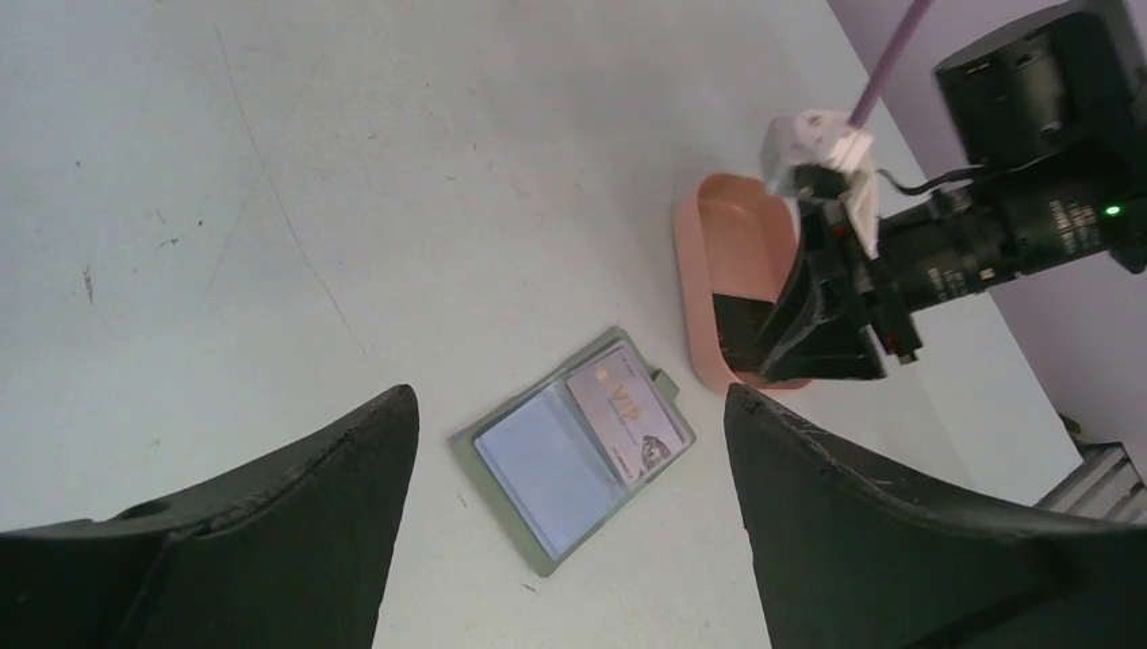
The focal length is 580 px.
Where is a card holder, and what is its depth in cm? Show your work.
Position in the image: (532, 456)
Edge pixels: (493, 511), (675, 386)
Span in the image = √((675 - 493)² + (511 - 386)²) = 221 px
Actual span ≈ 16.4 cm
Depth = focal length · actual span / span in the image = 580 · 16.4 / 221 = 43.0 cm
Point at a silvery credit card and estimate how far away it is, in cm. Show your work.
Position in the image: (610, 386)
Edge pixels: (595, 360), (656, 466)
Span in the image = √((656 - 595)² + (466 - 360)²) = 122 px
Actual span ≈ 8.9 cm
Depth = focal length · actual span / span in the image = 580 · 8.9 / 122 = 42.3 cm
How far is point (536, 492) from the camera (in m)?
0.386
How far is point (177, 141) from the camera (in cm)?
37.5
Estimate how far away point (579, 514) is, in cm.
39.1
